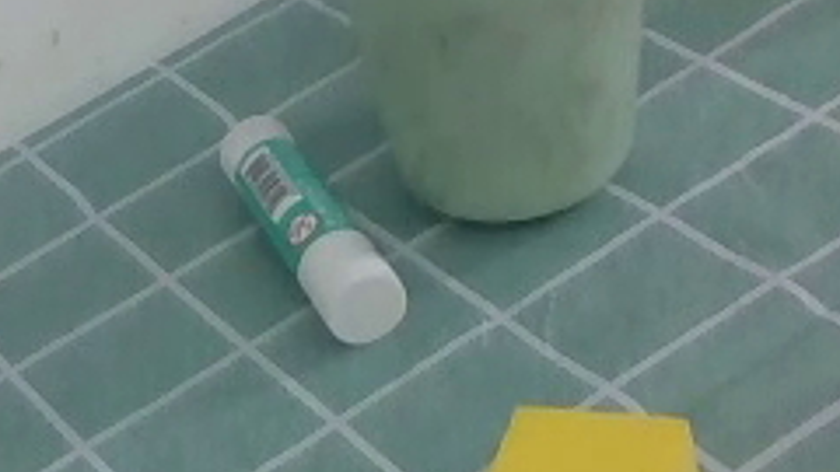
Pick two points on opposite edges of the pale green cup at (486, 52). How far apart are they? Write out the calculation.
Physical size ≈ 6.3 cm
Endpoints: (366, 72), (639, 28)
Size in pixels = √((639 − 366)² + (72 − 28)²) = 277 px
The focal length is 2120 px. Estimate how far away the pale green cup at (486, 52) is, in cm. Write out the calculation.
Depth = focal length × physical size ÷ size in pixels = 2120 × 6.3 ÷ 277 = 48.2 cm
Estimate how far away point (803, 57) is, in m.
0.544
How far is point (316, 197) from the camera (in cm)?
52.5
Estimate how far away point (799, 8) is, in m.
0.560
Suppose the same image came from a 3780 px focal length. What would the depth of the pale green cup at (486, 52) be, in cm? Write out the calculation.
Depth = focal length × physical size ÷ size in pixels = 3780 × 6.3 ÷ 277 = 86.0 cm
